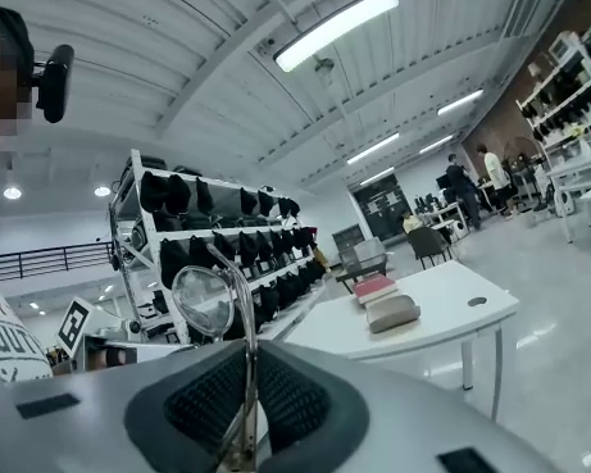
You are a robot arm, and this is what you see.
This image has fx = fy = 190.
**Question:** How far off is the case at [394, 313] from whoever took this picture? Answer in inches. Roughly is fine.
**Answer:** 22 in

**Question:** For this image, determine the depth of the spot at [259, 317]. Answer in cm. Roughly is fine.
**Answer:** 112 cm

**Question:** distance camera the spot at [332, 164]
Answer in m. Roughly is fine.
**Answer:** 4.84 m

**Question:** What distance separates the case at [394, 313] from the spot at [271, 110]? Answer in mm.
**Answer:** 2640 mm

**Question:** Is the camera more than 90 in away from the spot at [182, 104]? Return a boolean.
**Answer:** false

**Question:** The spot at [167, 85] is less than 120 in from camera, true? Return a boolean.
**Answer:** true

